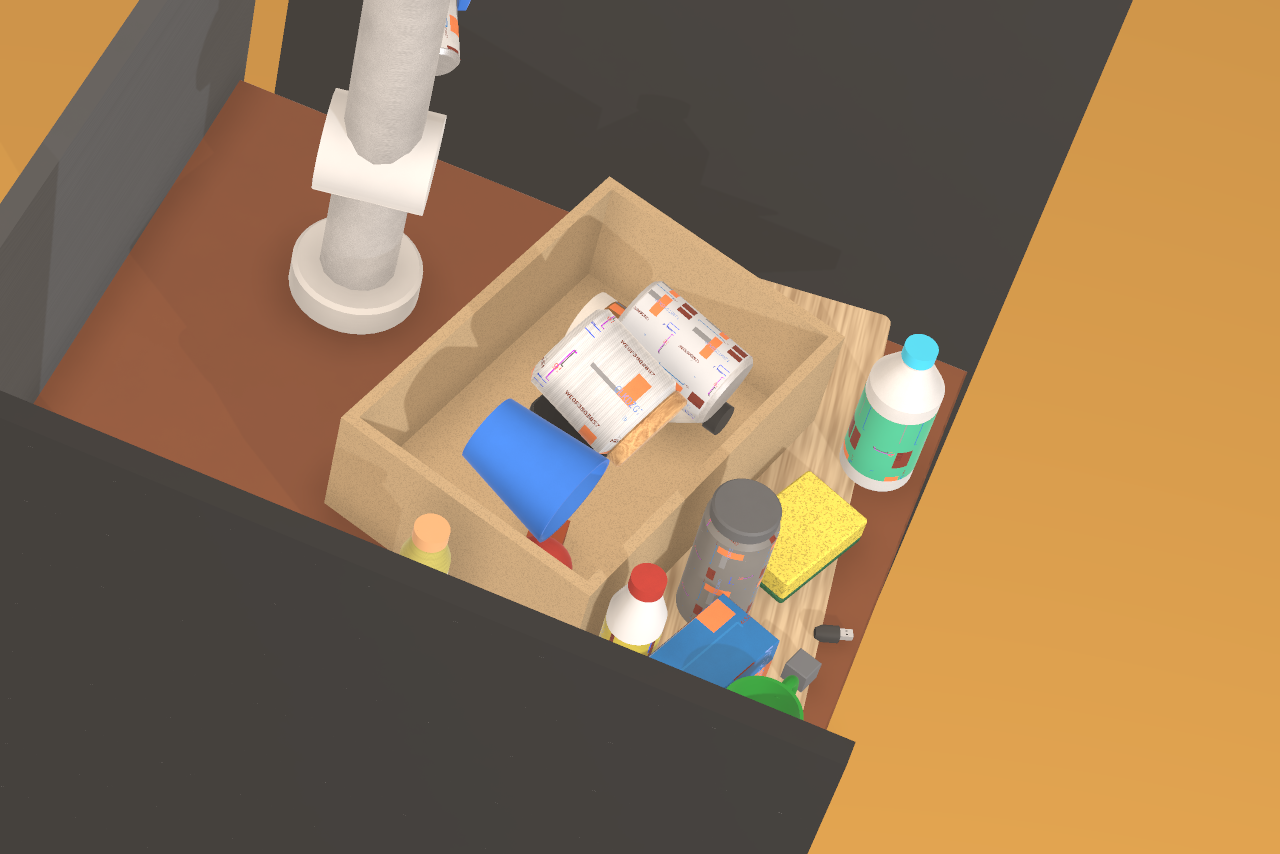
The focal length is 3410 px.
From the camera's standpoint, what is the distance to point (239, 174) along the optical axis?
10.250ft

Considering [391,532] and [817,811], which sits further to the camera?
[391,532]

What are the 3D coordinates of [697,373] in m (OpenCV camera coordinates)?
(0.049, -0.045, 2.901)

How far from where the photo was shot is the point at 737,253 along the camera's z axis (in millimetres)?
3398

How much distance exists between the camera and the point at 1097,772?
400.4cm

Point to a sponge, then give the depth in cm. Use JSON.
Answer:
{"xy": [809, 535], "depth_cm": 295.3}

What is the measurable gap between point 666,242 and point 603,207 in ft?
0.216

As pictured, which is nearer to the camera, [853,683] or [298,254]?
[298,254]

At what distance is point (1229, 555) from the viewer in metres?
4.244

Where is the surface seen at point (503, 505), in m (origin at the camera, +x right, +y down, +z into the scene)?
(-0.118, 0.068, 2.945)

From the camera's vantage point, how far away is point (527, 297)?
301.5 centimetres

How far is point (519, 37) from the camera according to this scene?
328.5 cm

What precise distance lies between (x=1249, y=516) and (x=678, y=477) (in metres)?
1.484

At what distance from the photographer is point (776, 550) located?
9.633 feet

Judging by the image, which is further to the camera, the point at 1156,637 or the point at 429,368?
the point at 1156,637

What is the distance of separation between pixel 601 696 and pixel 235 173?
1.084 m

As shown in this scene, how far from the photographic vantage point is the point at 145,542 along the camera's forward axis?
2228 mm

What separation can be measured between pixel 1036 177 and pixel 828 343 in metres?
0.338

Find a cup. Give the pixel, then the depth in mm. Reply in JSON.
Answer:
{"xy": [534, 466], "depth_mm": 2807}
